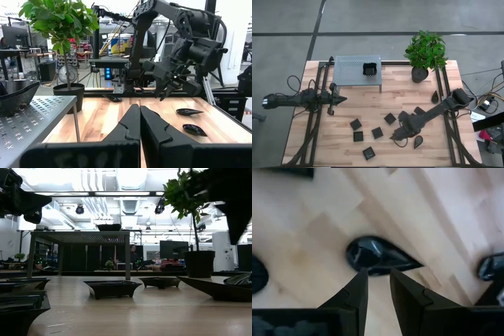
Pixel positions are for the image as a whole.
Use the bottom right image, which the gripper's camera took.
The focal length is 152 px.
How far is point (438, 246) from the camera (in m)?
0.225
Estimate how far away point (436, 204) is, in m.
0.211
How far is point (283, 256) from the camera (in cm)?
16.0
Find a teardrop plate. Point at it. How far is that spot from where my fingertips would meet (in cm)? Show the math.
Where the fingertips would meet: at (382, 277), depth ≈ 10.9 cm
Teardrop plate: at (378, 256), depth ≈ 18.3 cm
Forward = object depth - fingertip depth = 18.3 - 10.9 = 7.4 cm
Right of the fingertips ≈ 0.2 cm
Down from the fingertips ≈ -1.2 cm
Total distance = √(forward² + right² + down²) = √(7.4² + 0.2² + (-1.2)²) = 7.5 cm
